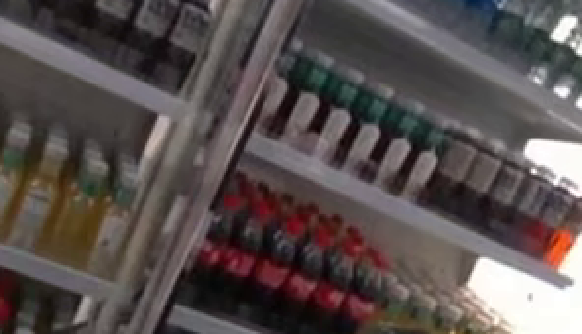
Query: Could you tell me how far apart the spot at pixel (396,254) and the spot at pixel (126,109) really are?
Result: 0.82 m
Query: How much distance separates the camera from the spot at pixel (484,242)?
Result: 1.48 m
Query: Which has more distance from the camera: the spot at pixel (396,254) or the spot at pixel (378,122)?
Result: the spot at pixel (396,254)
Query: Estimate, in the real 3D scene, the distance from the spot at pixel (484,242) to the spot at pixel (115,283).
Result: 0.80 m
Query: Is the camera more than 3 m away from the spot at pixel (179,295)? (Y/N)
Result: N
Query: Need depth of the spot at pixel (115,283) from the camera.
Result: 1.14 m
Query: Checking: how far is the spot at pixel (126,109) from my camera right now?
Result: 1.45 m
